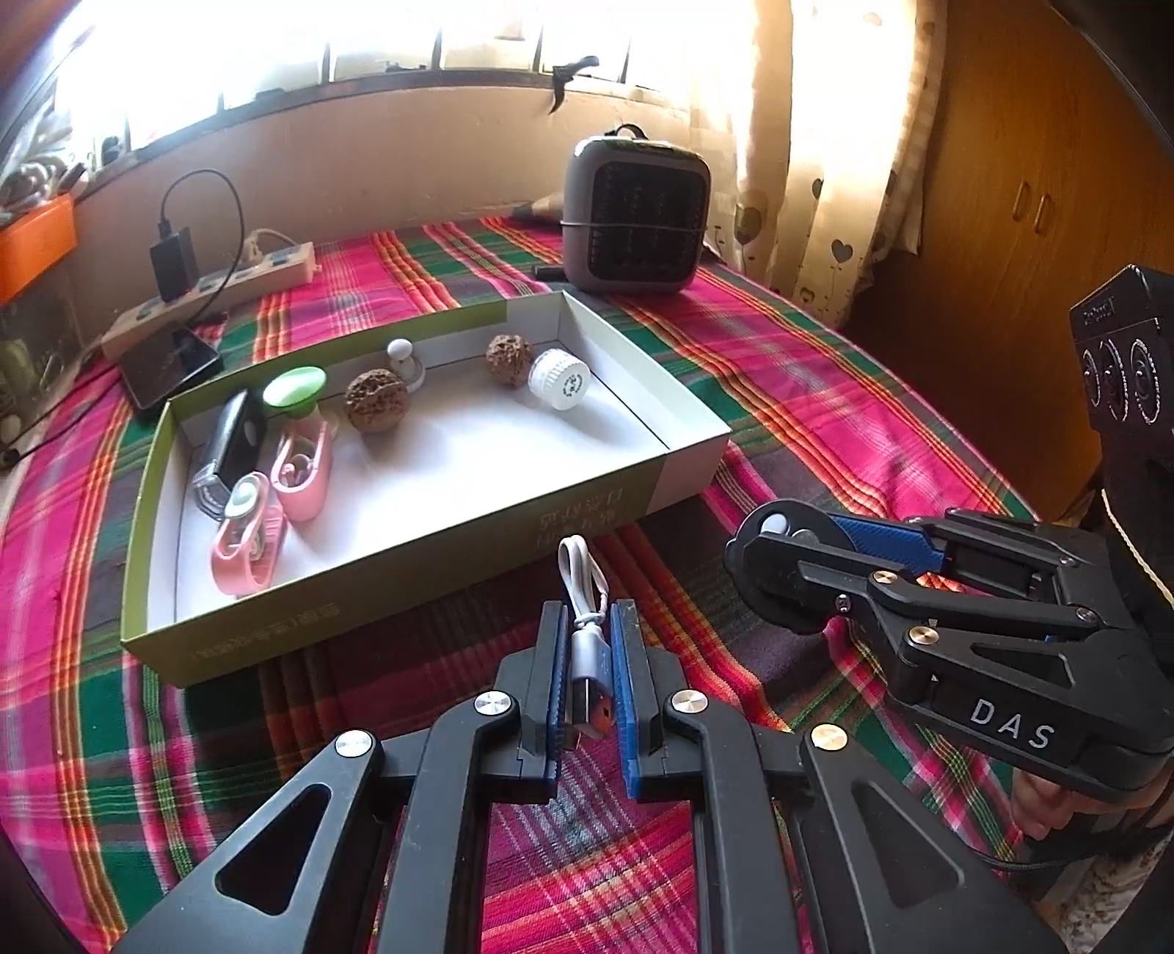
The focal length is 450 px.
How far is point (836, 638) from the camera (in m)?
0.16
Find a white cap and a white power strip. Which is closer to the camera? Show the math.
White cap: at (560, 379), depth: about 21.1 cm
White power strip: at (283, 269), depth: about 31.0 cm
Compare the depths: 21.1 < 31.0
Answer: white cap
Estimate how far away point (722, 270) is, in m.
0.45
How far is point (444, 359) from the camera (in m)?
0.24
